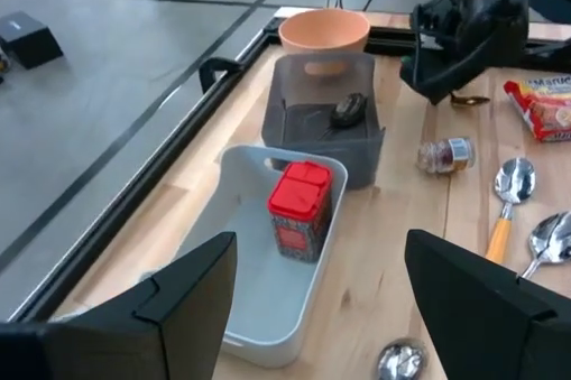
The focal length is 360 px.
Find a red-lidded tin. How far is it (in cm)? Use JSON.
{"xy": [301, 198], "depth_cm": 33.2}
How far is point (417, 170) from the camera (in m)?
0.463
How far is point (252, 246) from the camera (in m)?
0.401
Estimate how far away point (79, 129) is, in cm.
216.4
